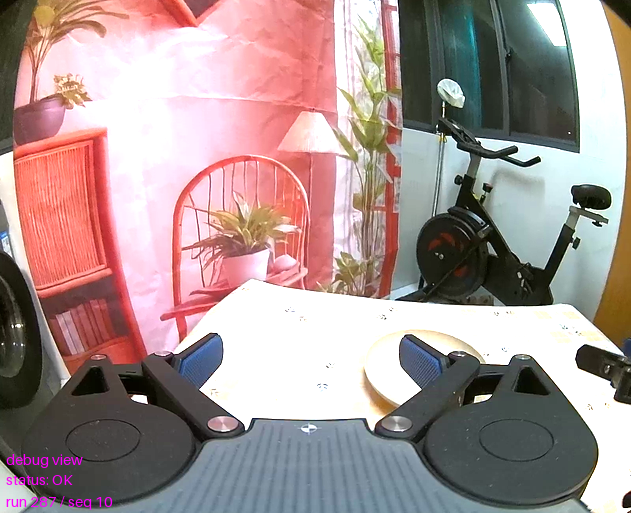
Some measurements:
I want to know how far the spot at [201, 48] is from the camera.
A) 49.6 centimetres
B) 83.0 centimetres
A)

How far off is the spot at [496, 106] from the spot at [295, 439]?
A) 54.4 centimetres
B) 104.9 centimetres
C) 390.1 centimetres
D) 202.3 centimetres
D)

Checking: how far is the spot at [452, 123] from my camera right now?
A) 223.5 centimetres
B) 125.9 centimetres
B)

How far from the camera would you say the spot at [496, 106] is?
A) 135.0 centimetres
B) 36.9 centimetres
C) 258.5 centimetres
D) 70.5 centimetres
A)

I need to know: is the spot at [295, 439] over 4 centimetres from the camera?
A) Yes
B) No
A)

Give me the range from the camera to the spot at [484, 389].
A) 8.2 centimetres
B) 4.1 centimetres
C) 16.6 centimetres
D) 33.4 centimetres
A)

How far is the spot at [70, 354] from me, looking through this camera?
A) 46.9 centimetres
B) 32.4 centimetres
A)

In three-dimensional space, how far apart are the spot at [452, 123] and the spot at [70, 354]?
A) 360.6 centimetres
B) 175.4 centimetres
B)

